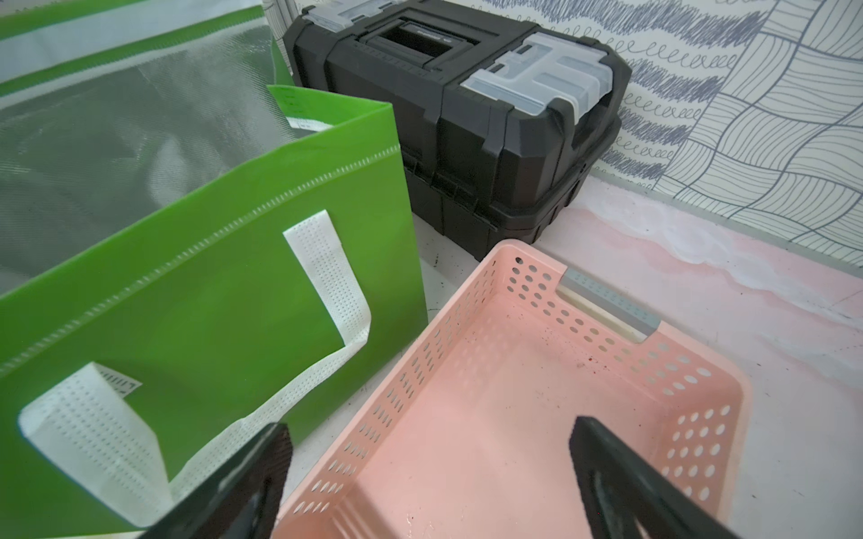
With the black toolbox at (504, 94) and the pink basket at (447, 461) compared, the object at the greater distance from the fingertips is the black toolbox.
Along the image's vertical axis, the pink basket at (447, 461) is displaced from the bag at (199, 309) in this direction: down.
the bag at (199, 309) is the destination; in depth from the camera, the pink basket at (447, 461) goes closer
